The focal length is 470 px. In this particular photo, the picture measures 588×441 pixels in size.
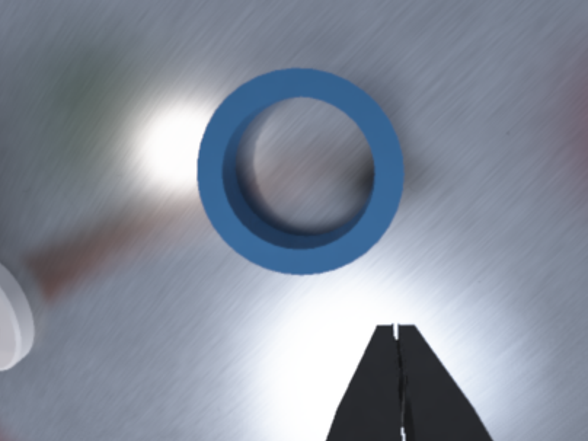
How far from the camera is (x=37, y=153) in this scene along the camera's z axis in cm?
27.7

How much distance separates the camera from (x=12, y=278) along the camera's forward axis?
303 millimetres

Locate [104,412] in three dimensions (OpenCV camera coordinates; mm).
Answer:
(-150, 144, 323)

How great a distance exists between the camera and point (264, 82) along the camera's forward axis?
0.220 meters

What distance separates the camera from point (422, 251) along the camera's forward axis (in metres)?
0.252

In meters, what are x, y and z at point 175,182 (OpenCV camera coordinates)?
(-0.068, -0.022, 0.266)

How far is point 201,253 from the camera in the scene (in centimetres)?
27.4

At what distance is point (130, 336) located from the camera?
29.9 centimetres

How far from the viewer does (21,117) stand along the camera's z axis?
27.2cm

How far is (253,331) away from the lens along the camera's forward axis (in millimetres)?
282

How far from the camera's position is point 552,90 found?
0.218 metres
